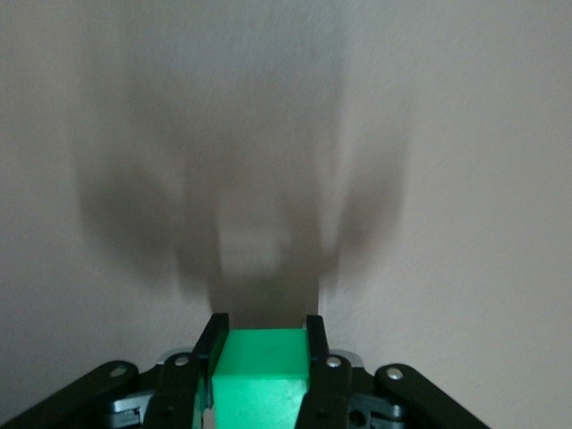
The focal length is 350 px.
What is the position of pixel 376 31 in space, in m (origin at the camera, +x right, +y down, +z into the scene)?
(0.035, -0.074, 0.137)

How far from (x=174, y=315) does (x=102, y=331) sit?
3.9cm

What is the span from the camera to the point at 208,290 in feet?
0.55

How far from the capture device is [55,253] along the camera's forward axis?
0.538 feet

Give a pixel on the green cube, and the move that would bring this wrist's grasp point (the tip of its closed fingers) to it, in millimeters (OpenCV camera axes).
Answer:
[259, 374], offset (0, -8, -46)

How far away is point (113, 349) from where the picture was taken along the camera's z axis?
178 mm

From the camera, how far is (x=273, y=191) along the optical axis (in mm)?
154

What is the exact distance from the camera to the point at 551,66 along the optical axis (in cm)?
13.9

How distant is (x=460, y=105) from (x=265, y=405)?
0.14 meters

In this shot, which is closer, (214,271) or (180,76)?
(180,76)

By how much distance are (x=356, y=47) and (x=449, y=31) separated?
37mm

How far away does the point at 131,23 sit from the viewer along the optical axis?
0.14 meters

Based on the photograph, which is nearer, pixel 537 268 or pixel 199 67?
pixel 199 67

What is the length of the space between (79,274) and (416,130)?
170 mm

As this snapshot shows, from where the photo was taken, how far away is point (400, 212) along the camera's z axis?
0.16 meters

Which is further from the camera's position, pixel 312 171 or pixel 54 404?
pixel 312 171

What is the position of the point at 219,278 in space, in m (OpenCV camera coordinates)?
(-0.033, 0.029, 0.167)

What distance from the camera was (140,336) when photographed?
0.575 ft
